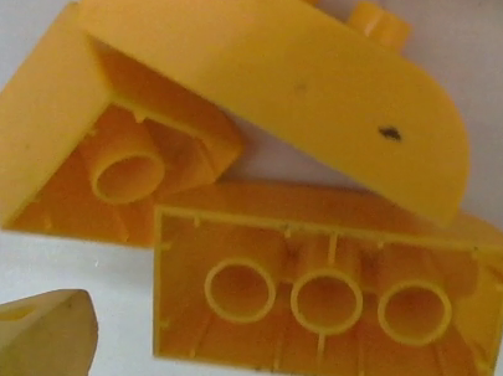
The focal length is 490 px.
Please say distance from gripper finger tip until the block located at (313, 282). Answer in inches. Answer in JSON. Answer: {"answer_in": 0.3}
